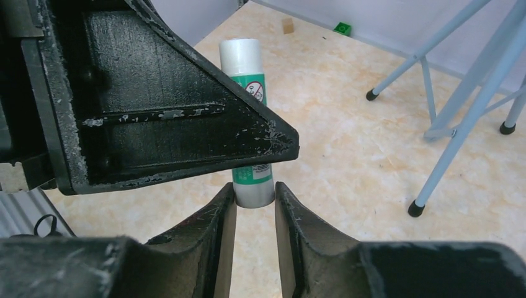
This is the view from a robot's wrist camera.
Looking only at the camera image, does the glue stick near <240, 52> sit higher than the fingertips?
yes
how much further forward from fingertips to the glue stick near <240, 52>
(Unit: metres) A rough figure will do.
about 0.02 m
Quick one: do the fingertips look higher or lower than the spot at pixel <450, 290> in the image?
higher
